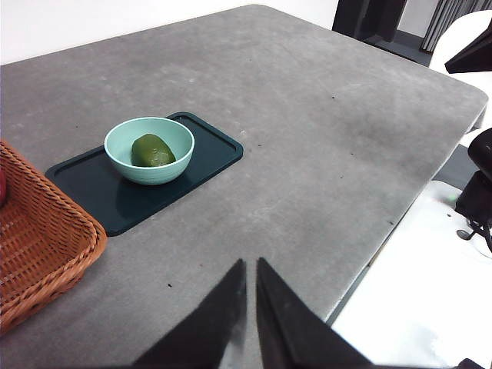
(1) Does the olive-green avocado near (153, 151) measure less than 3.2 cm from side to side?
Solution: no
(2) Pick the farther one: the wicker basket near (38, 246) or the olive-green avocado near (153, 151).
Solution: The olive-green avocado, by depth.
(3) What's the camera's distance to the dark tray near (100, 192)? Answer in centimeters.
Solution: 48.8 cm, roughly.
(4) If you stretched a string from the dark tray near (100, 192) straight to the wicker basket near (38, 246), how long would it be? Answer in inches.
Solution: approx 4.3 in
